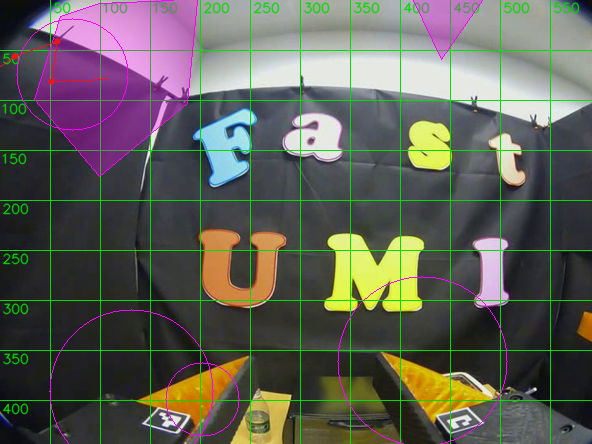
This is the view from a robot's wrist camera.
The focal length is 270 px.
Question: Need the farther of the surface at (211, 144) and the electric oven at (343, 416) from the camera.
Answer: surface at (211, 144)

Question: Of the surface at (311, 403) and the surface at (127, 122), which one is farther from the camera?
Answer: surface at (127, 122)

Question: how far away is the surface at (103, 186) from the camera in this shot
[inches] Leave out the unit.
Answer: 26.3

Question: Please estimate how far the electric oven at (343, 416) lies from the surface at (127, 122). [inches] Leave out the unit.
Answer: 45.2

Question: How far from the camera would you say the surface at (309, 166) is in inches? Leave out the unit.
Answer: 34.2

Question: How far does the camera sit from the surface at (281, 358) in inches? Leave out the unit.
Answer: 29.7

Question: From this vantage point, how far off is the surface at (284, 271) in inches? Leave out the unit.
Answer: 32.2

